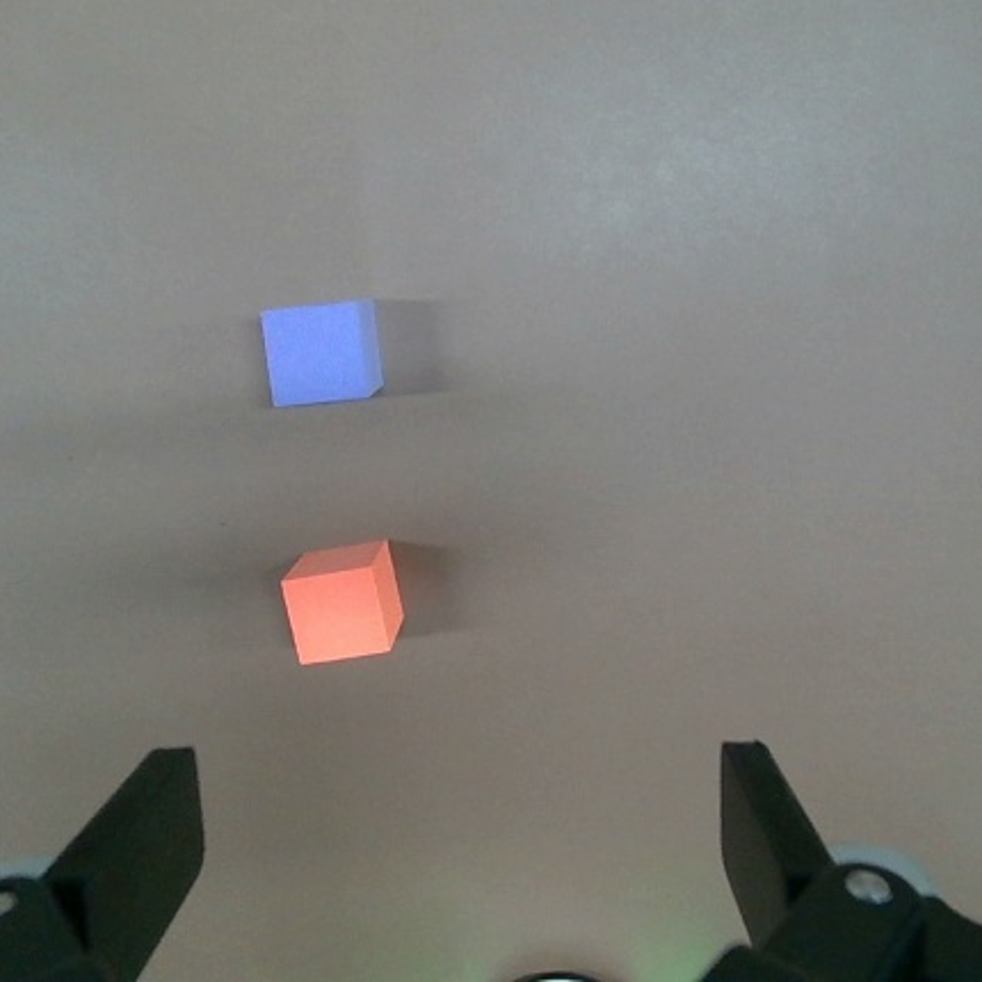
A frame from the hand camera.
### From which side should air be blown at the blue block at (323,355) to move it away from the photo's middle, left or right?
right

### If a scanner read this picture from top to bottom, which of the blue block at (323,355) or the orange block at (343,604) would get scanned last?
the orange block

